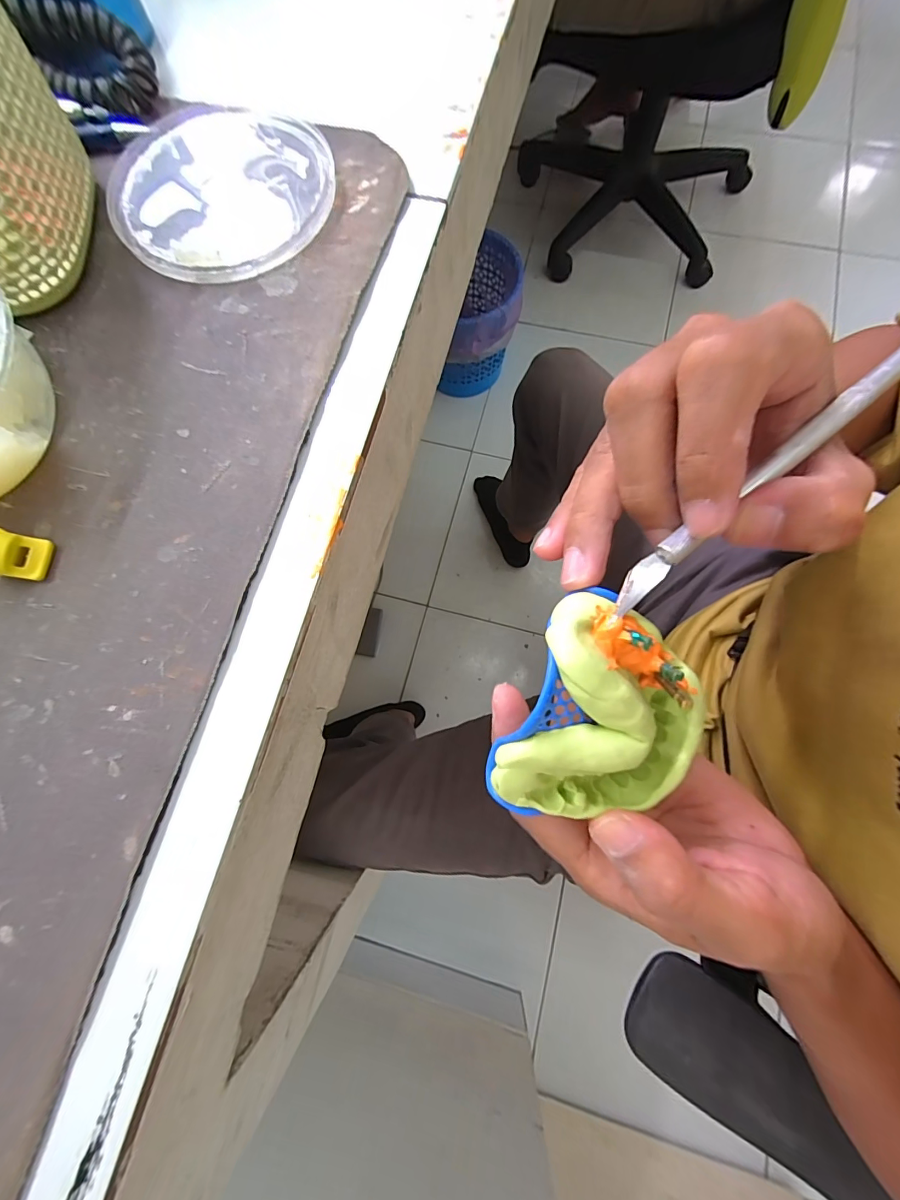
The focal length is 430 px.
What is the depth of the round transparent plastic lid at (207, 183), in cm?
20.5
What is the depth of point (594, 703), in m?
0.12
